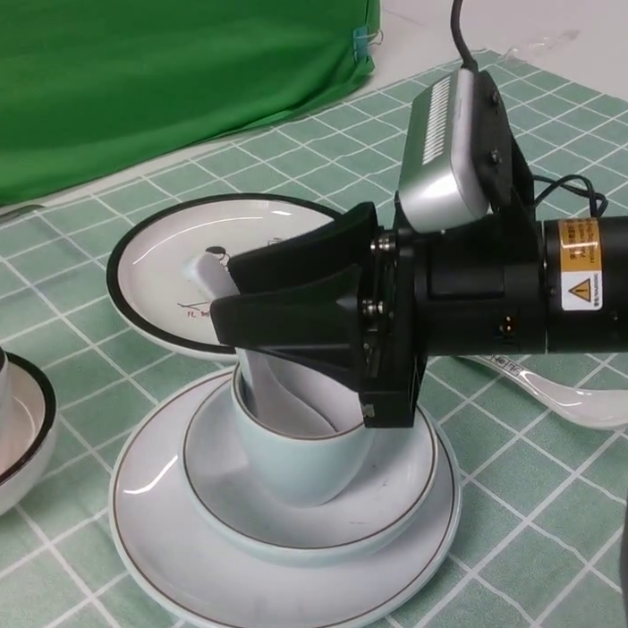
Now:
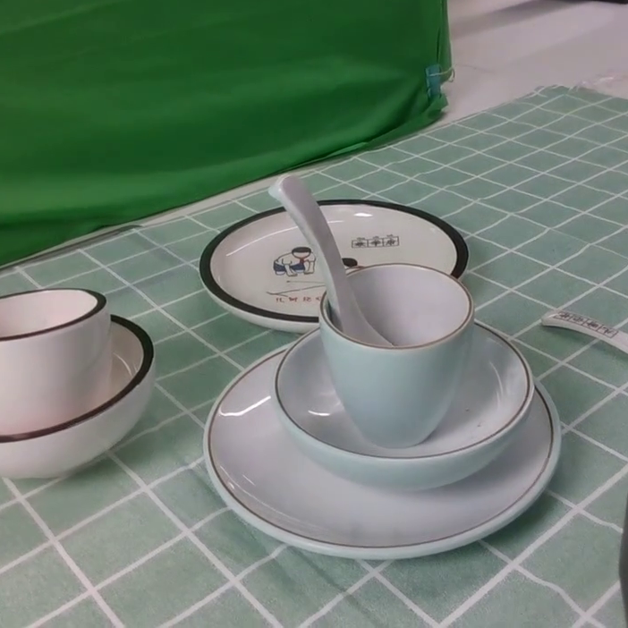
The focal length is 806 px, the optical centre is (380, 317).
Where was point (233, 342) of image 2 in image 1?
[141, 362]
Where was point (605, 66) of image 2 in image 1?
[536, 27]
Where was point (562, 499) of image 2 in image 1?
[459, 562]
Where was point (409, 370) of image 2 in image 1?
[318, 455]
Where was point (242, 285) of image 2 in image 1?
[152, 296]
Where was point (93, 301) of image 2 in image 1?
out of view
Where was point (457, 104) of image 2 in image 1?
[384, 65]
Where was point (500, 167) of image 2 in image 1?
hidden
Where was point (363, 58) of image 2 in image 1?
[288, 22]
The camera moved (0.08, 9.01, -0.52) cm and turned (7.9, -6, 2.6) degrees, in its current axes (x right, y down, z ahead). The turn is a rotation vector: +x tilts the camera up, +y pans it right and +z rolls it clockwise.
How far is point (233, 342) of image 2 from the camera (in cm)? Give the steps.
Same point in image 1: (141, 362)
Lens distortion: small
Corrected for the turn = (141, 362) rotated by (-7.9, 6, -2.6) degrees = (232, 481)
Shift in y = 481 − 342 = 139 px
Pixels from centre = 481 − 317 = 164 px
Depth = (focal length × move down − pixels from centre × move ahead) / shift = (806 × 9.01 − 164 × (-0.52)) / 139 = (7262.06 − (-85.28)) / 139 = 7347.34 / 139 = 52.9 cm
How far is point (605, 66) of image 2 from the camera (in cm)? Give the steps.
Same point in image 1: (536, 27)
Lens distortion: small
Corrected for the turn = (536, 27) rotated by (-7.9, 6, -2.6) degrees = (607, 133)
Shift in y = 133 − 66 = 67 px
Pixels from centre = 133 − 317 = -184 px
Depth = (focal length × move down − pixels from centre × move ahead) / shift = (806 × 9.01 − (-184) × (-0.52)) / 67 = (7262.06 − 95.68) / 67 = 7166.38 / 67 = 107.0 cm
